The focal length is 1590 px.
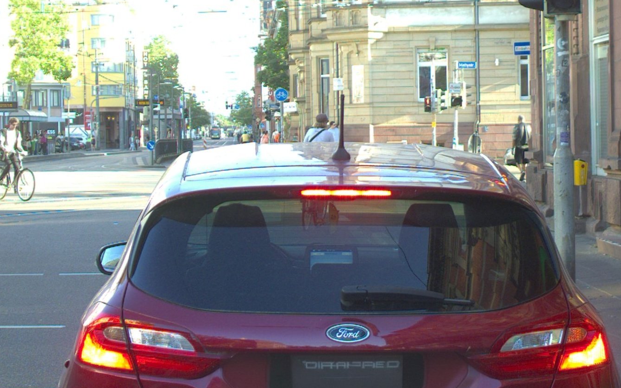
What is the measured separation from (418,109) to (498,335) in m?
58.7

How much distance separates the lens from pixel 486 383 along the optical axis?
4.20m

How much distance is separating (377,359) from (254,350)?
323mm

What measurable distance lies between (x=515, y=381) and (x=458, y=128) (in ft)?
192

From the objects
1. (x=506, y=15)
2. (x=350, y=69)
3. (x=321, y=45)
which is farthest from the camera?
(x=321, y=45)

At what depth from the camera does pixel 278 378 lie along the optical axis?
4.23 m

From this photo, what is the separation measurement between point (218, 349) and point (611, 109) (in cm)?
1605

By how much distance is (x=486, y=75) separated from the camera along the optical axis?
6230 cm

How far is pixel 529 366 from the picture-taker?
435 cm

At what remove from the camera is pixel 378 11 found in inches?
2444

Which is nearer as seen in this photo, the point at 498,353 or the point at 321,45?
the point at 498,353

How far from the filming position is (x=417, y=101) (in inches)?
2467

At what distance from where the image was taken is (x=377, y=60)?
62932mm

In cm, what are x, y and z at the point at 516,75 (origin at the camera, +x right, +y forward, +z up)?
(809, 6210, 463)

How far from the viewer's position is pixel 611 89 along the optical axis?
19.7 m

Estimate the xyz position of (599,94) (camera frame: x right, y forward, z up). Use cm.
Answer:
(359, 1968, 123)

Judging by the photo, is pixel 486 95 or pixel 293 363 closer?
pixel 293 363

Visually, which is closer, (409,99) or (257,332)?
(257,332)

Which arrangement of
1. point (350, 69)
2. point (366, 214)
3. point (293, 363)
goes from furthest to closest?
point (350, 69)
point (366, 214)
point (293, 363)

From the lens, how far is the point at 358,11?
62.9 metres

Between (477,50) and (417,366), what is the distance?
5883 cm

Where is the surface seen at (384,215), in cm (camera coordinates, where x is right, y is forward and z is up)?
(21, 440, -6)

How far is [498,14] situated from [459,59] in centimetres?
236
